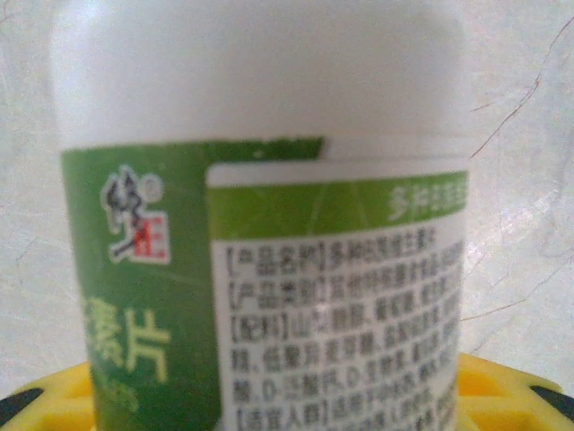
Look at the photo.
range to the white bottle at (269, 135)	1.7 in
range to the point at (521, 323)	5.1 in
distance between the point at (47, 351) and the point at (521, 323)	7.1 in
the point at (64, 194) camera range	4.7 in
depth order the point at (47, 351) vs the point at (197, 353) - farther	the point at (47, 351)
